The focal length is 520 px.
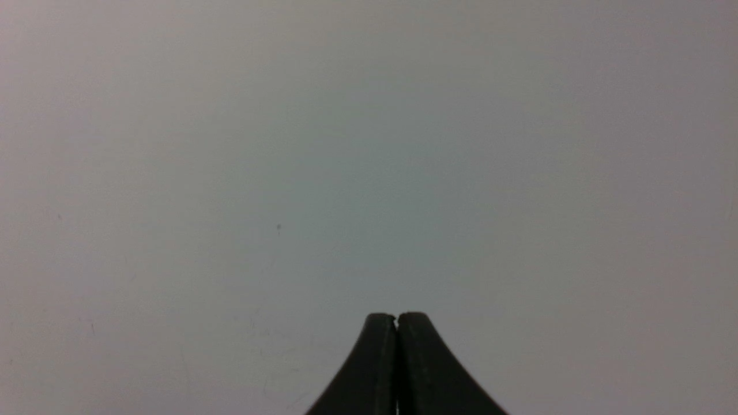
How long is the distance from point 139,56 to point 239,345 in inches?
7.47

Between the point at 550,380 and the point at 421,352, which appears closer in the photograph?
the point at 421,352

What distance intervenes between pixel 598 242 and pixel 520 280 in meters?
0.053

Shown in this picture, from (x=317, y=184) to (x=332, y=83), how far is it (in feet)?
0.204

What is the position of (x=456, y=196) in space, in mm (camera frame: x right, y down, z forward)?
(47, -12, 323)

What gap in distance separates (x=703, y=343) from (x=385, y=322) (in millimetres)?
304

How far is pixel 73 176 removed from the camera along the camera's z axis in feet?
1.078

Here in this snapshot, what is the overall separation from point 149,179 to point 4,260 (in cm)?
11.0

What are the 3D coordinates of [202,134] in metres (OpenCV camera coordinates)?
(-0.110, -0.051, 0.324)

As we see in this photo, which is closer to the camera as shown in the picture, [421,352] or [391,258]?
[421,352]

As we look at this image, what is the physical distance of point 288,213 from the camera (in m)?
0.327

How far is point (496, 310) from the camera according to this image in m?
0.329

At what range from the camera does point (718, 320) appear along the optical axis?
1.072ft

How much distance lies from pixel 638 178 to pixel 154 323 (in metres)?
0.316

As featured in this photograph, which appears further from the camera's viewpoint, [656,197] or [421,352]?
[656,197]

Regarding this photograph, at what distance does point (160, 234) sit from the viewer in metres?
0.331

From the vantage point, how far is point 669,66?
0.314m

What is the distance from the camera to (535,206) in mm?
322

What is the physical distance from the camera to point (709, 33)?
1.024ft

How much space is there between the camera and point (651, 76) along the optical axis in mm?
315

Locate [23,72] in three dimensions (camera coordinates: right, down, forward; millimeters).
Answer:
(-220, -89, 322)
